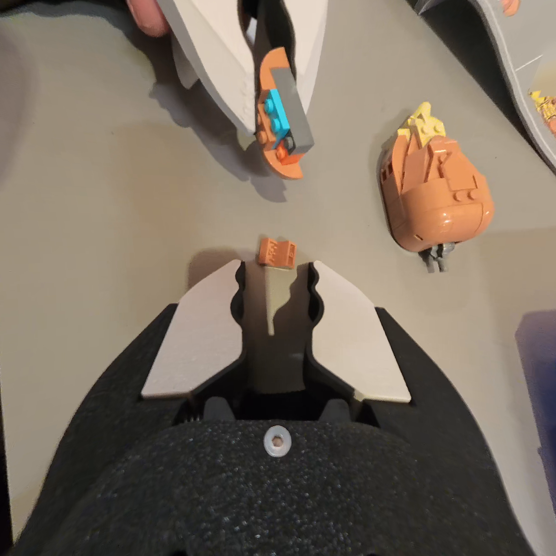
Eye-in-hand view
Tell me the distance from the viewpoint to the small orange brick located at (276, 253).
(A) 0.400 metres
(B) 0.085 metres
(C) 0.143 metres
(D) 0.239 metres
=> C
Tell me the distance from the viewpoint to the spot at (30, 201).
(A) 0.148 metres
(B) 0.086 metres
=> A
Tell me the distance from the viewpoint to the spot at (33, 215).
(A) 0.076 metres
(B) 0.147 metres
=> B
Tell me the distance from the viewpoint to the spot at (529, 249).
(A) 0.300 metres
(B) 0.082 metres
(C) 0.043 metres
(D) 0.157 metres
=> D
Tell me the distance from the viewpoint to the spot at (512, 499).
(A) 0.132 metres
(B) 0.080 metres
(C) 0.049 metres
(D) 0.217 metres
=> A
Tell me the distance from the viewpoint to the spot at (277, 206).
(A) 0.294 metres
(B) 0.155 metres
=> B
